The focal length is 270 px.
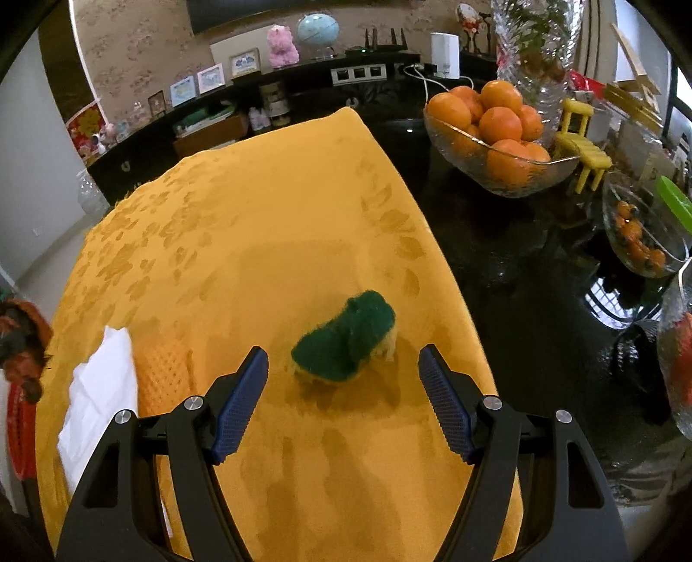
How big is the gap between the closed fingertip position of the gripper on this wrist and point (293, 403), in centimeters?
4.1

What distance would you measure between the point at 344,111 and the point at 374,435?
1.490ft

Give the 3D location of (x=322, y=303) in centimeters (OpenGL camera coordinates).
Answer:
(-1.3, -1.2, -16.9)

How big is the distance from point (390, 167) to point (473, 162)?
8.0cm

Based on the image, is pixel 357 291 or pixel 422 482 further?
pixel 357 291

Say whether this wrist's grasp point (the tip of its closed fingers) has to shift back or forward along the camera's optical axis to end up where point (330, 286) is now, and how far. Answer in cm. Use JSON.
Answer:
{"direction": "forward", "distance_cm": 4.7}

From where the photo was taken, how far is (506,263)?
0.584ft

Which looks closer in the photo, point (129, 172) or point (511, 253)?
point (511, 253)

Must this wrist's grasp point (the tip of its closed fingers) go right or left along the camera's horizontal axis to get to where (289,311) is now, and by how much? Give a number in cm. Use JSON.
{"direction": "left", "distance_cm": 3.6}

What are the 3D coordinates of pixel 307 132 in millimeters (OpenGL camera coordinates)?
(-54, 227, -351)

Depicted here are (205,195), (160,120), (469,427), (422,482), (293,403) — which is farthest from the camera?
(160,120)

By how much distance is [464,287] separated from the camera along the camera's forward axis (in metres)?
0.171

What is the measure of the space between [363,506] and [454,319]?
0.108 m

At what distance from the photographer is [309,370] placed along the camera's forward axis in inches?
4.83

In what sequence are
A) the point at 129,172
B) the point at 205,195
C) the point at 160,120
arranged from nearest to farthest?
the point at 205,195 → the point at 160,120 → the point at 129,172

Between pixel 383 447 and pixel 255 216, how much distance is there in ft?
0.712

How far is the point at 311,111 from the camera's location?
0.891 m

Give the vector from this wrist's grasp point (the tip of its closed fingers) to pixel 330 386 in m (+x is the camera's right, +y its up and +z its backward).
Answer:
(-0.008, -0.019, -0.008)

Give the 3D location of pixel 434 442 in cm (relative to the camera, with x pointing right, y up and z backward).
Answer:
(4.5, -7.8, -11.0)

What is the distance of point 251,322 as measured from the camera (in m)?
0.169

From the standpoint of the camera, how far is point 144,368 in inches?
6.11

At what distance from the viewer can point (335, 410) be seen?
12.9cm

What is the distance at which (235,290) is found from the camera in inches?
7.39

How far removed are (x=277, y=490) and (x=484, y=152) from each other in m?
0.281

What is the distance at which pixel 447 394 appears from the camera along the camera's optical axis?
0.081 meters

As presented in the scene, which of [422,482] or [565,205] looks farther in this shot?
[565,205]

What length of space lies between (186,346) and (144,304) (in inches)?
3.19
